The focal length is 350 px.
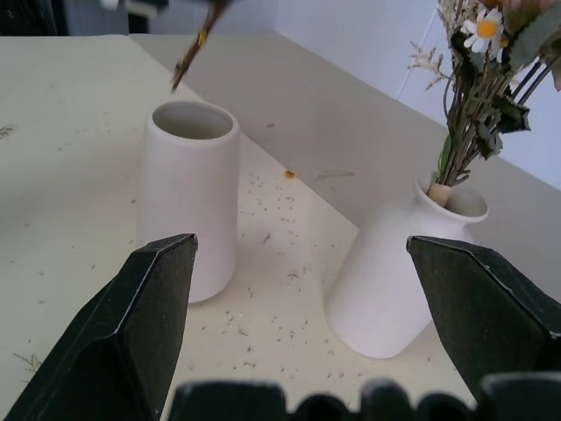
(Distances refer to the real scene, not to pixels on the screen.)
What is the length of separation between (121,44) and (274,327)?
62.2cm

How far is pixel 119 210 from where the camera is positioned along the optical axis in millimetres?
330

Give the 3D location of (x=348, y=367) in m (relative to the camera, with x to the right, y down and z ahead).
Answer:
(0.056, 0.122, 0.267)

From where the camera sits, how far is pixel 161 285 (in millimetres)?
75

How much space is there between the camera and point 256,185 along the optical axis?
16.22 inches

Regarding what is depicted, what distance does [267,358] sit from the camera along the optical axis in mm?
258

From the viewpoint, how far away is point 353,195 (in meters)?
0.45

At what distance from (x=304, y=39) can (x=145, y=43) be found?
365mm

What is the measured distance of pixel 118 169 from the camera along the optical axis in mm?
376

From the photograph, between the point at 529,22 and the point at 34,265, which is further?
the point at 34,265

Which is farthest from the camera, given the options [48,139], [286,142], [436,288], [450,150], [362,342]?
[286,142]

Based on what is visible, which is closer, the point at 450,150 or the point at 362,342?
the point at 450,150

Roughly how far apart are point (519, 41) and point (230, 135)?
0.14 meters

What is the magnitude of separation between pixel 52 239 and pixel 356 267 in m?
0.25

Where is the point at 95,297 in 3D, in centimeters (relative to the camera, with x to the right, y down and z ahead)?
(-3.4, 1.7, 6.5)

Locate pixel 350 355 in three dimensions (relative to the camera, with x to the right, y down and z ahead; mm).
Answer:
(59, 116, 275)

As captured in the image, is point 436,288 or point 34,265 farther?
point 34,265

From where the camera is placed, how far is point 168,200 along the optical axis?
213mm

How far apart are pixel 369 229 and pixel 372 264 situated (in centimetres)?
2.3

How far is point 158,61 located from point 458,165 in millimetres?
583

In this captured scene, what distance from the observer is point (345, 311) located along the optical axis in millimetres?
262

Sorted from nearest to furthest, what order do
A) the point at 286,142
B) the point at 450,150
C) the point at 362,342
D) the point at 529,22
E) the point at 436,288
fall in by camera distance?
the point at 436,288 → the point at 529,22 → the point at 450,150 → the point at 362,342 → the point at 286,142

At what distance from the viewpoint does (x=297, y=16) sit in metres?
0.82
